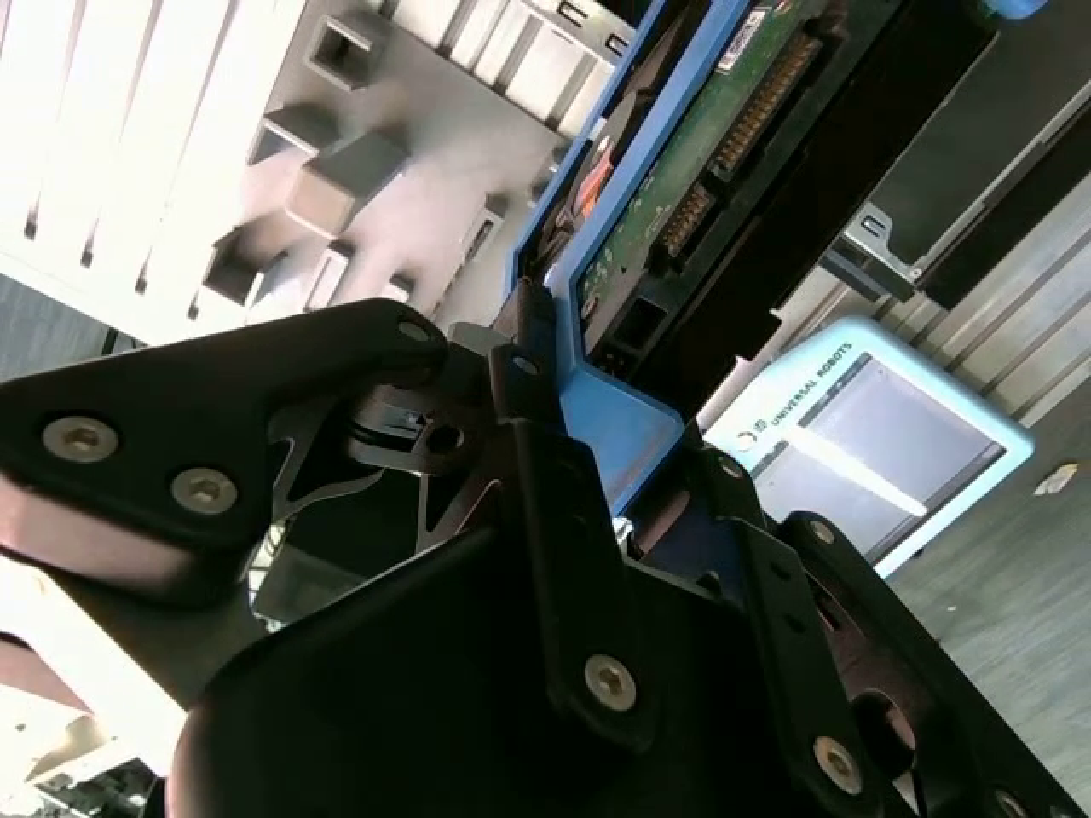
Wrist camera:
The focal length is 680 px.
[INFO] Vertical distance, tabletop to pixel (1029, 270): 0 millimetres
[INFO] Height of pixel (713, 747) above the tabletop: 423 millimetres
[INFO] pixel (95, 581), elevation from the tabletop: 418 millimetres
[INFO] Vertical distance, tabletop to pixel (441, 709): 427 millimetres
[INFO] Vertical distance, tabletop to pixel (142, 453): 409 millimetres
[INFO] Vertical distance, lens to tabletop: 467 millimetres
